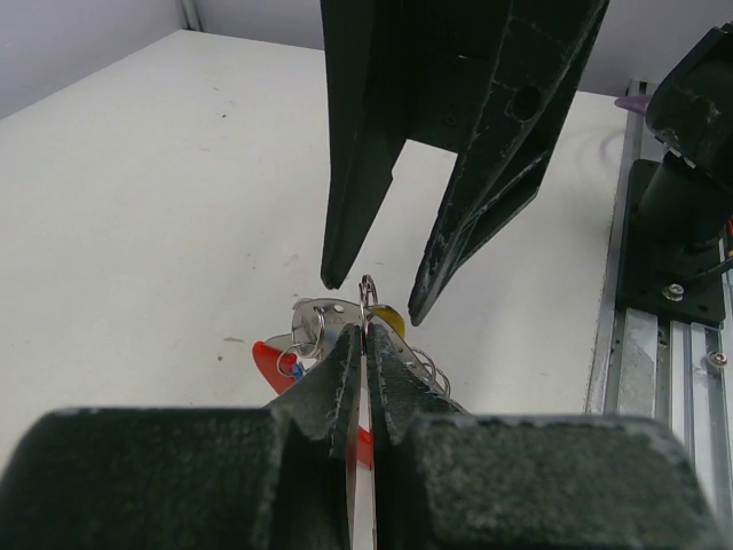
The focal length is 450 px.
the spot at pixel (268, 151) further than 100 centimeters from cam No.
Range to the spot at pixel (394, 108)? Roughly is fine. 17 centimeters.
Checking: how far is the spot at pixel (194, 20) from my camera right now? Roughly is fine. 79 centimeters.
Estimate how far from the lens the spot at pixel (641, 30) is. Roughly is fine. 55 centimeters.
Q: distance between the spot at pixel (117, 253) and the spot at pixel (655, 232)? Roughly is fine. 45 centimeters.
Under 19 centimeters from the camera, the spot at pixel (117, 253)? No.
